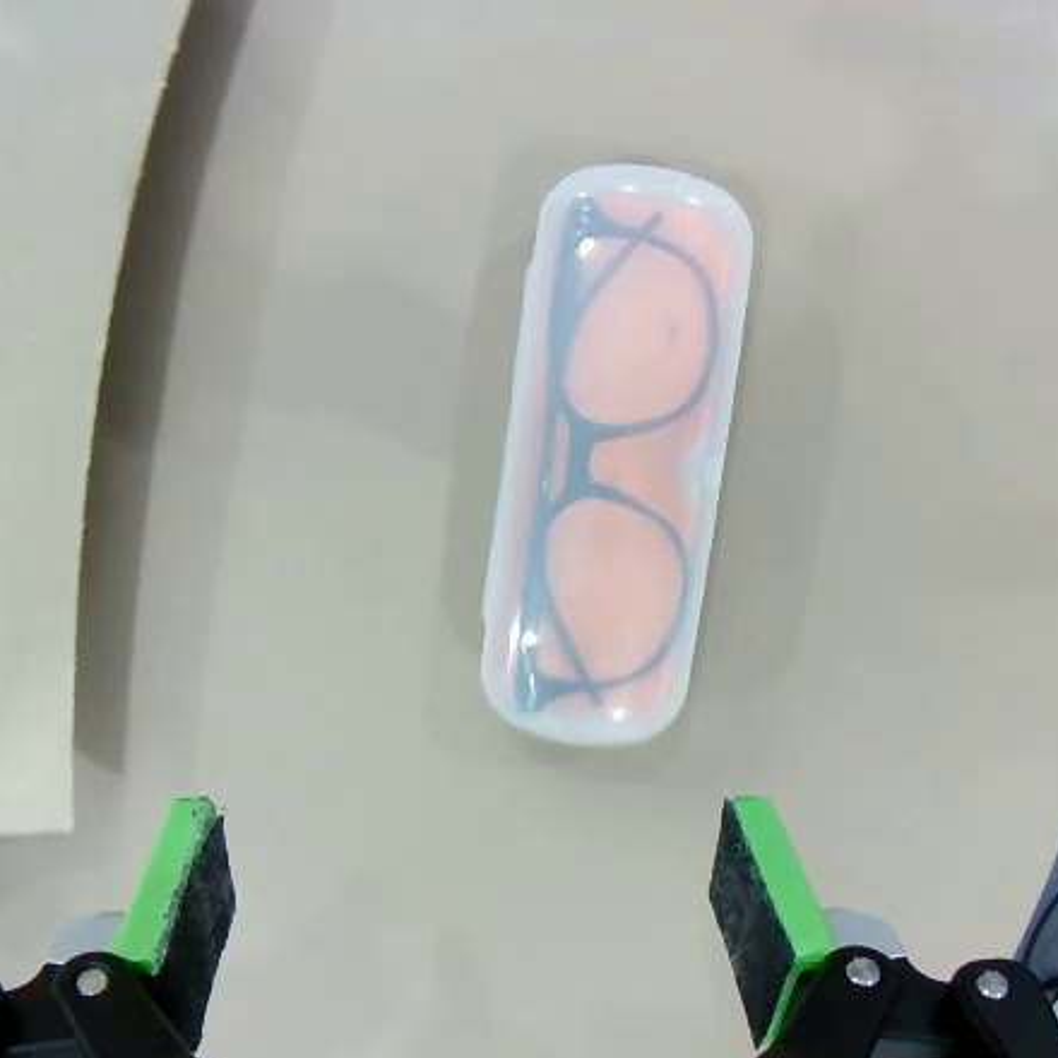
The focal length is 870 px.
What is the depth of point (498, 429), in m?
0.259
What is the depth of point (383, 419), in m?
0.259
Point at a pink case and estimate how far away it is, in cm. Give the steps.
Position in the image: (621, 443)
Endpoints: (574, 744), (654, 166)
Apparent size = √((654 − 574)² + (744 − 166)²) = 584 px
Physical size ≈ 18.3 cm
Depth = focal length × physical size / apparent size = 870 × 18.3 / 584 = 27.3 cm
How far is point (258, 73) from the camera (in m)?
0.238
